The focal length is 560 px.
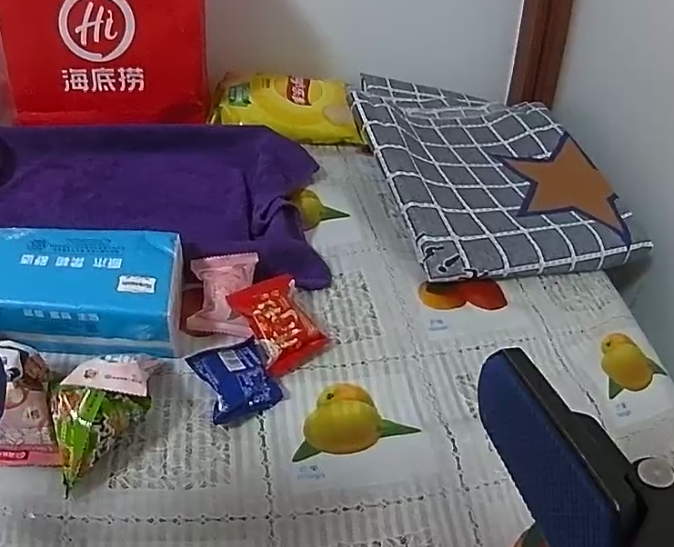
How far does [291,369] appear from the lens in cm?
40.6

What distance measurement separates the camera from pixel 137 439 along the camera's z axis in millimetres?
343

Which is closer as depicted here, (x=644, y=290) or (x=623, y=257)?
(x=623, y=257)

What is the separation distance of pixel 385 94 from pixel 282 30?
156mm

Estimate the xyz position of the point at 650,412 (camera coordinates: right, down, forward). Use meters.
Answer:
(0.255, 0.119, 0.392)

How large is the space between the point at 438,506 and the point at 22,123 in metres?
0.582

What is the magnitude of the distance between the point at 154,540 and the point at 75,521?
0.162ft

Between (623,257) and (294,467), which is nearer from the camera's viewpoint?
(294,467)

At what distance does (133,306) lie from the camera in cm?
35.8

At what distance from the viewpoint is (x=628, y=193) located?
1.975ft

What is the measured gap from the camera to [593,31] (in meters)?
0.624

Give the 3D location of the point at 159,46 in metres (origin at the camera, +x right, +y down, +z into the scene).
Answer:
(-0.180, -0.233, 0.523)

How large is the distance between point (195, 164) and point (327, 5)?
28.0 cm

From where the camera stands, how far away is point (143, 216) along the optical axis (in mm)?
508

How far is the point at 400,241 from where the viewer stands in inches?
20.77

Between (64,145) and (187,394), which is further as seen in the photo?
(64,145)

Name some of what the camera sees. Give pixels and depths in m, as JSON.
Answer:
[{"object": "folded checked cloth", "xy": [496, 182], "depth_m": 0.589}, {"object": "yellow chip bag", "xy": [291, 109], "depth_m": 0.628}]

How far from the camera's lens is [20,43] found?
493 millimetres
